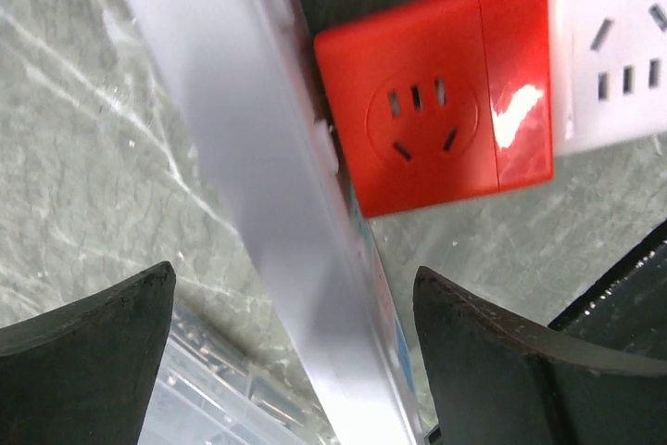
Report the distance the white power strip seen at 231,45 lies ahead of the fingertips along the gripper's heading. Answer in centimetres.
1 cm
